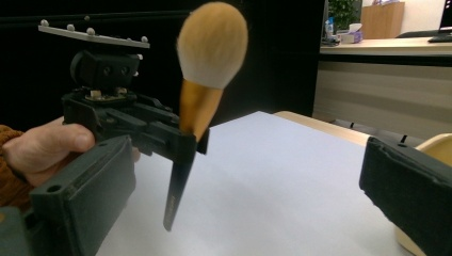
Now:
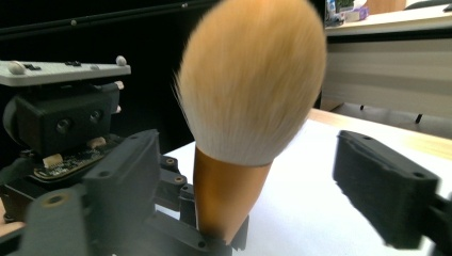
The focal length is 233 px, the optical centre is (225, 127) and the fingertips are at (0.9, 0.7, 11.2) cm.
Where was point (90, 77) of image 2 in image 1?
[126, 44]
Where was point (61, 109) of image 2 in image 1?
[108, 59]
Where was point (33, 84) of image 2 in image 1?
[97, 42]
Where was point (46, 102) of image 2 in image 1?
[100, 55]
